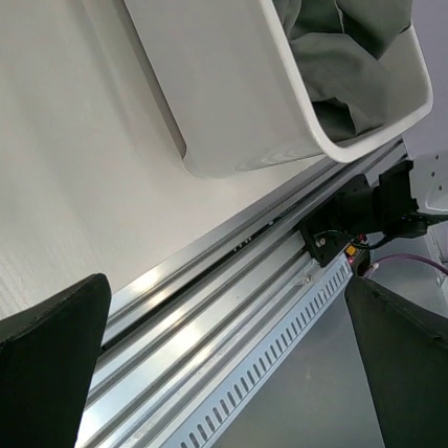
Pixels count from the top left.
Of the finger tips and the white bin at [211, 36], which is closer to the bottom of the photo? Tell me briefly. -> The finger tips are closer to the bottom edge than the white bin at [211, 36].
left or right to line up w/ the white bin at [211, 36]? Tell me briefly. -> Should be left.
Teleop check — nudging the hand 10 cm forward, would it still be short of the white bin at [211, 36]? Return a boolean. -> true
